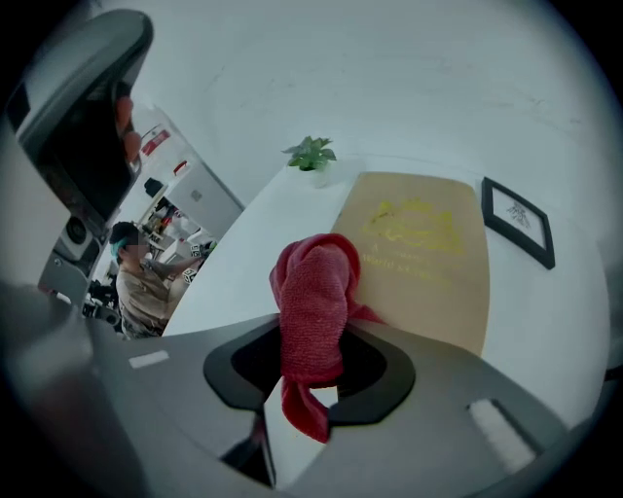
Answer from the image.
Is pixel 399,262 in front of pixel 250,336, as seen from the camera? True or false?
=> false
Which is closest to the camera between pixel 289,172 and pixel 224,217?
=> In the depth comparison of pixel 289,172 and pixel 224,217, the closer one is pixel 289,172.
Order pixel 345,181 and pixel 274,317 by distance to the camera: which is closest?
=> Out of pixel 345,181 and pixel 274,317, closest to the camera is pixel 274,317.
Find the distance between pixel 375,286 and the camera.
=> From the look of it, pixel 375,286 is 0.112 m from the camera.
